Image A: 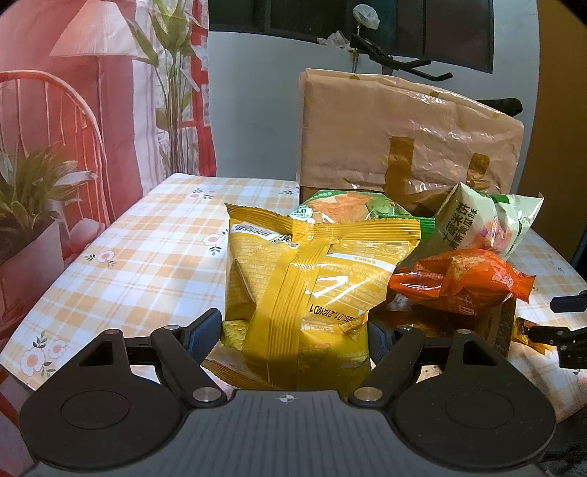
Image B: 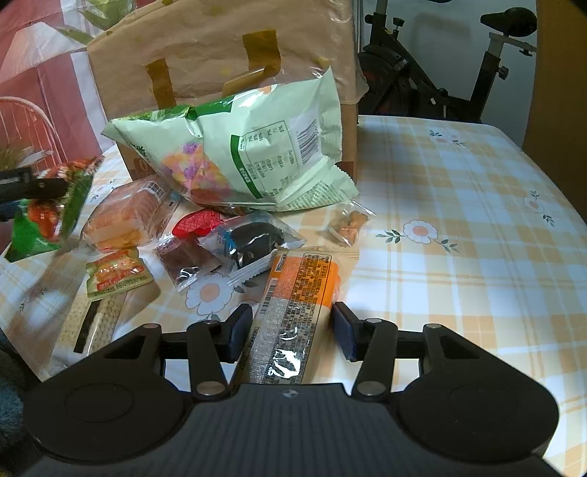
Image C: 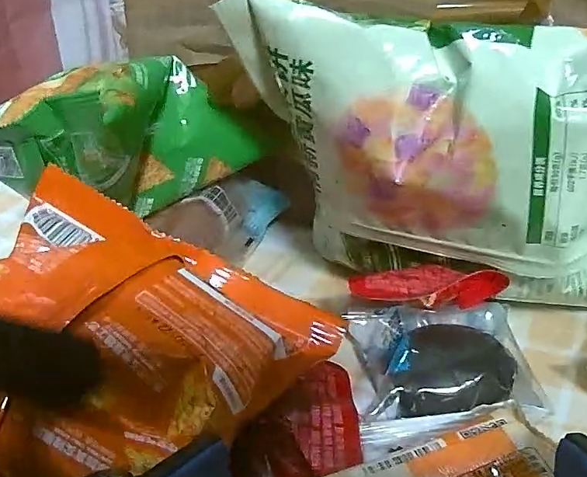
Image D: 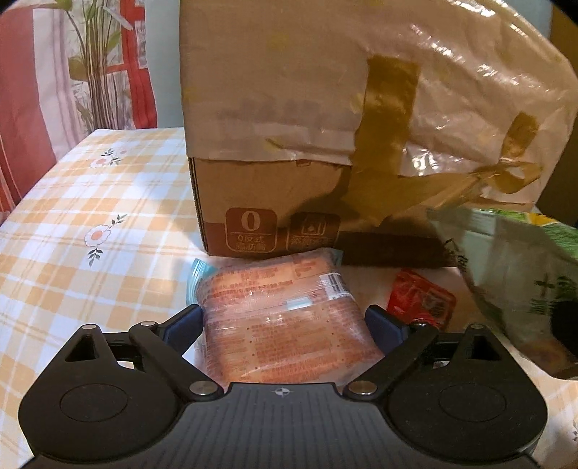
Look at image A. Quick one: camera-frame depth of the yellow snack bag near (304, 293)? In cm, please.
~11.8 cm
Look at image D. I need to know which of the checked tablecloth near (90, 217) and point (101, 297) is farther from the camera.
the checked tablecloth near (90, 217)
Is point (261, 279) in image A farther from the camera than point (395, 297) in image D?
no
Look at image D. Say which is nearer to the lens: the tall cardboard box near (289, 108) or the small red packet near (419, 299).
the tall cardboard box
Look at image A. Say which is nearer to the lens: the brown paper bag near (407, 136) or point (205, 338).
point (205, 338)
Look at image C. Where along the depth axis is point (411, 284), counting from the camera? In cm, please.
~19.8 cm
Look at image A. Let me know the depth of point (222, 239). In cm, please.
~38.0 cm
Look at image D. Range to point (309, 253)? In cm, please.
~16.8 cm
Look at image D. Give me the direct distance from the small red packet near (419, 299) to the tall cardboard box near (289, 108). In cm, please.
~16.8 cm
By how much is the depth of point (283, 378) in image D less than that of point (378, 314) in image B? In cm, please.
4.7 cm
